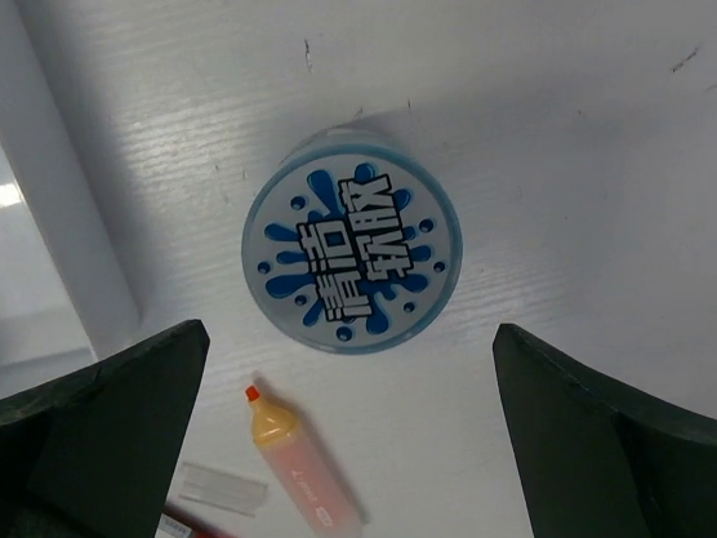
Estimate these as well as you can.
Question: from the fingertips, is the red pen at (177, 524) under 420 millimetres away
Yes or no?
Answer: Yes

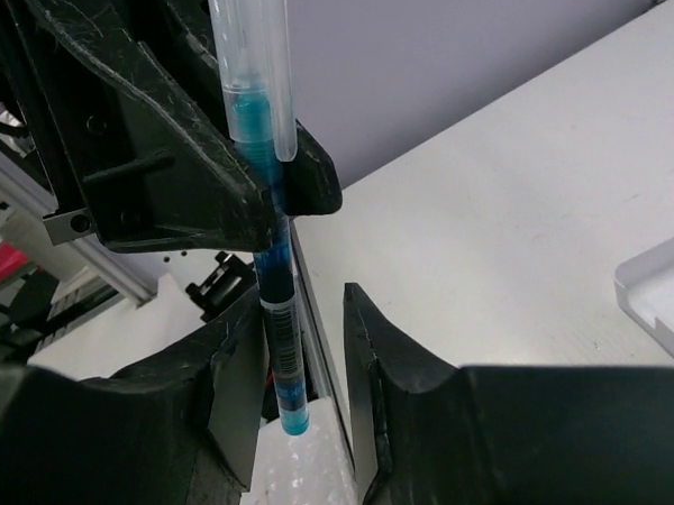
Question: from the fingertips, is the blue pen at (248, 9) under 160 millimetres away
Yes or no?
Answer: Yes

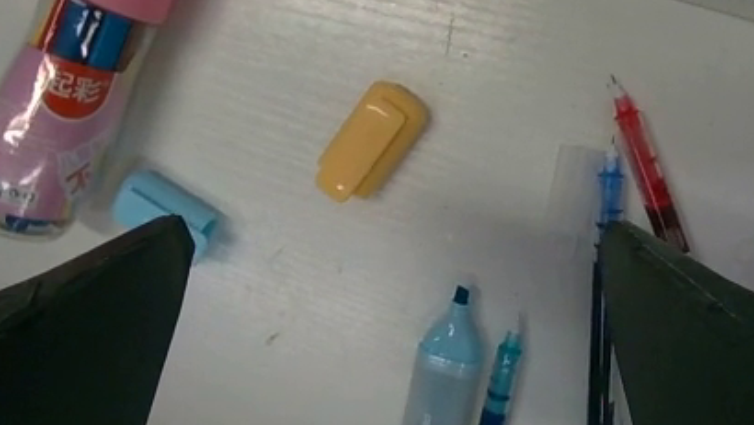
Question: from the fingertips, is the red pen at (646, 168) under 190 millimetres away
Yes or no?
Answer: Yes

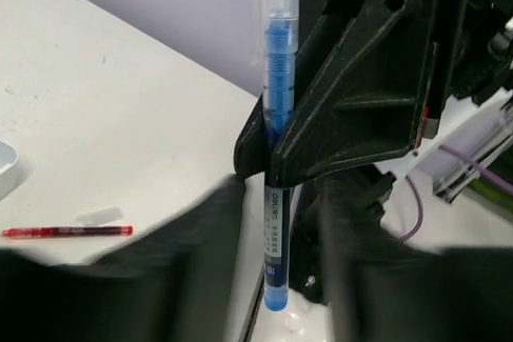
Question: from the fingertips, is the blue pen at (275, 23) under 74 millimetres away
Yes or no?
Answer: Yes

